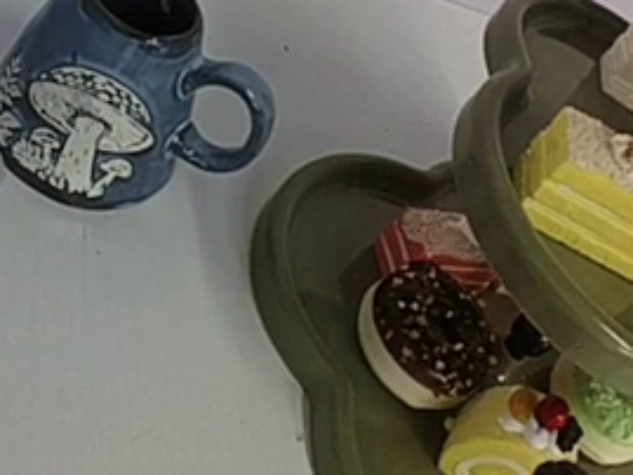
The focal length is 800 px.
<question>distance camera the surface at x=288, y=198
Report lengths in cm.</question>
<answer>I'd say 38.5 centimeters.</answer>
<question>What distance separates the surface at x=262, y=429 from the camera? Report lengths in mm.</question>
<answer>The surface at x=262, y=429 sits about 322 millimeters away.</answer>
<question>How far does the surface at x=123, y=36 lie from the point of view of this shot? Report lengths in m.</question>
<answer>I'd estimate 0.292 meters.</answer>
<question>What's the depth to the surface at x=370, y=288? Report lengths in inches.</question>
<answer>About 14.8 inches.</answer>
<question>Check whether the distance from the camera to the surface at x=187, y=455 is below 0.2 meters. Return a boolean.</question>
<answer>false</answer>
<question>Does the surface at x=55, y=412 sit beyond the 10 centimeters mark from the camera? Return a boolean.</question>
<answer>true</answer>
